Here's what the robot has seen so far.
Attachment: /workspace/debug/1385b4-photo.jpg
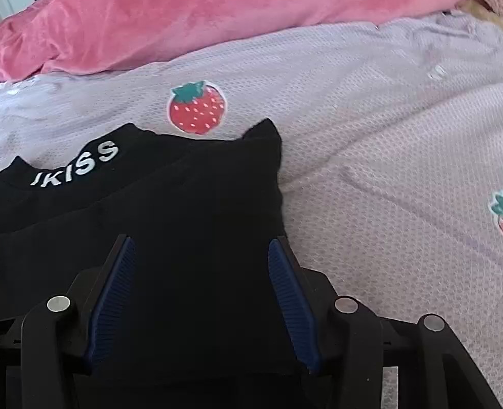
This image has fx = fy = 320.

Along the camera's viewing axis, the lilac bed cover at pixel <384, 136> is 23.6 cm out.
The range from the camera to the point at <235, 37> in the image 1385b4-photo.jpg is 35.9 cm.
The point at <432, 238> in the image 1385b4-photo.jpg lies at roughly 17.8 cm from the camera.
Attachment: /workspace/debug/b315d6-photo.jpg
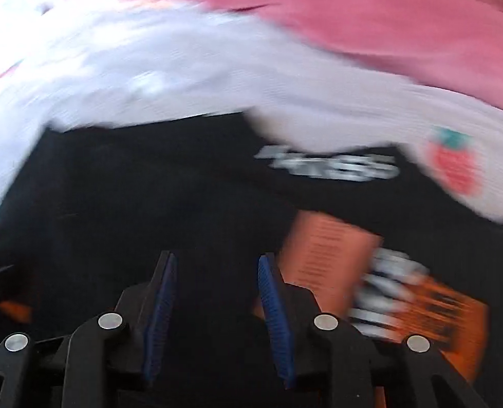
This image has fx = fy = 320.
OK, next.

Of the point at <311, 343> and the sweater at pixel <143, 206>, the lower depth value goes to the point at <311, 343>.
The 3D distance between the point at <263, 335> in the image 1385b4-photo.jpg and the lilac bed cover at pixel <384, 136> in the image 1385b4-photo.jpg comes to 17.8 cm.
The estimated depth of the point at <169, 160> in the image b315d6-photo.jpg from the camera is 21.9 cm.
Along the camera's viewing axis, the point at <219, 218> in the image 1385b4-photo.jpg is 19.3 cm out.
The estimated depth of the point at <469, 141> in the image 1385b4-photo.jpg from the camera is 22.5 cm.
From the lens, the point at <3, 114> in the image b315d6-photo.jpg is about 27.2 cm away.
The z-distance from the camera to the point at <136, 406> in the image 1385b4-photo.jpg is 12.9 cm.
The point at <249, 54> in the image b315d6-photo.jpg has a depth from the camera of 33.6 cm.
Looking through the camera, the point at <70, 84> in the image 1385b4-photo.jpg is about 38.3 cm away.
